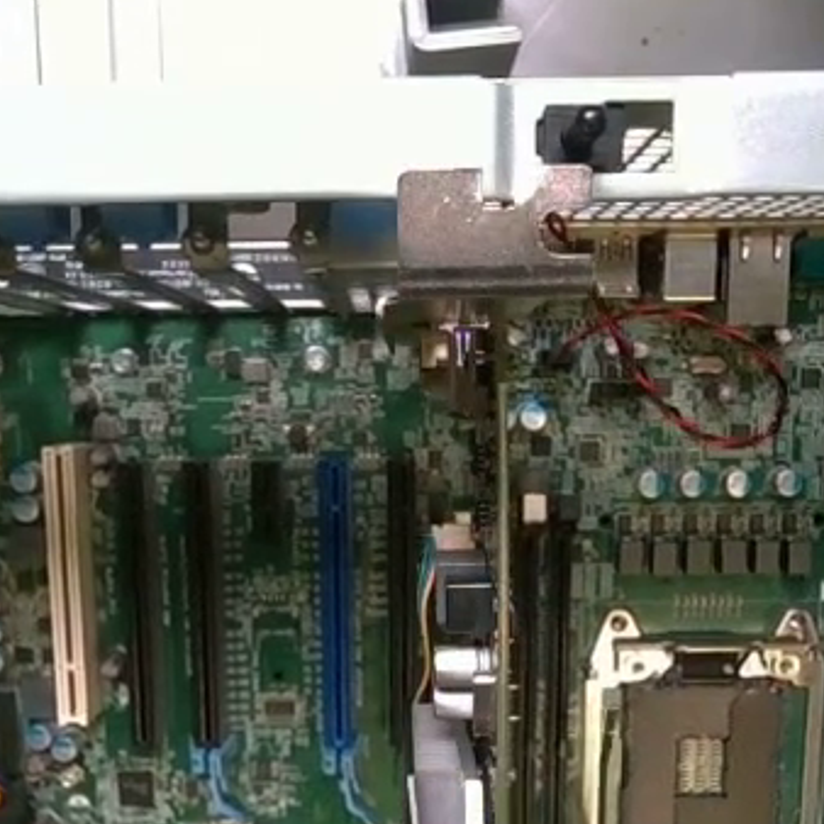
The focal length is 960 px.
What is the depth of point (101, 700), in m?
0.30
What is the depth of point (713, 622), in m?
0.30
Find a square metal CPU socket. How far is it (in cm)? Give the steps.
Location: (696, 769)
Endpoints: (583, 766), (822, 766)
Size in the image = 822 − 583 = 239 px
Real size ≈ 7.7 cm
Distance = focal length × real size ÷ size in the image = 960 × 7.7 ÷ 239 = 30.9 cm
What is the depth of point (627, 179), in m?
0.14
